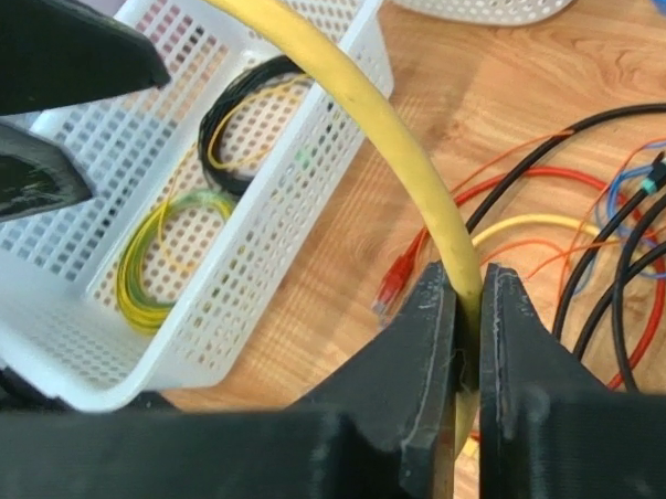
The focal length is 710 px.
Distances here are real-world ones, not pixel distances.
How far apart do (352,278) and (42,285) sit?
0.905ft

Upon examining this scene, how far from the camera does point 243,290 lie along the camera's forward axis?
1.668 feet

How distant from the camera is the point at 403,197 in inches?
20.80

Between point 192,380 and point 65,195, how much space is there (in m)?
0.369

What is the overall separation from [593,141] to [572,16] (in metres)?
0.119

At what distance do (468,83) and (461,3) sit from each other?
0.199 feet

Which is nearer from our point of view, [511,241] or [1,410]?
[511,241]

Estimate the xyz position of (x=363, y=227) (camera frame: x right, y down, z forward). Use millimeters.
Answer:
(25, -16, 537)

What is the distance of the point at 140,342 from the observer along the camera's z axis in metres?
0.593

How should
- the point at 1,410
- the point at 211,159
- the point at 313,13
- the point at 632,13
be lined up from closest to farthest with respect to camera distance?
the point at 632,13
the point at 1,410
the point at 313,13
the point at 211,159

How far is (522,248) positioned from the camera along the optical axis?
18.03 inches

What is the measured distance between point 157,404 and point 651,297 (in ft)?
1.211

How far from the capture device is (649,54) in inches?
18.29

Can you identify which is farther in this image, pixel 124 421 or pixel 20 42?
pixel 20 42

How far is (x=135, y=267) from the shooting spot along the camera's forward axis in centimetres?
62.8

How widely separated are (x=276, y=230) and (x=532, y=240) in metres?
0.178

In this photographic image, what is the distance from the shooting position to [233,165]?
632mm

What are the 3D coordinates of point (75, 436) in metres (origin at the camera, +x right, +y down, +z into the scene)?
(-0.012, 0.009, 0.037)

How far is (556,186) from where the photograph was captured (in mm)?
464

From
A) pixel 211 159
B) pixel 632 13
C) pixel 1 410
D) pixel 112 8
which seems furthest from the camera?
pixel 112 8

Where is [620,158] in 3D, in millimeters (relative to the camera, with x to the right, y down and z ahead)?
(190, -60, 446)

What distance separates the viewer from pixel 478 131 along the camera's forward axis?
0.517 meters

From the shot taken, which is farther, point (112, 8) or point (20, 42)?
point (112, 8)
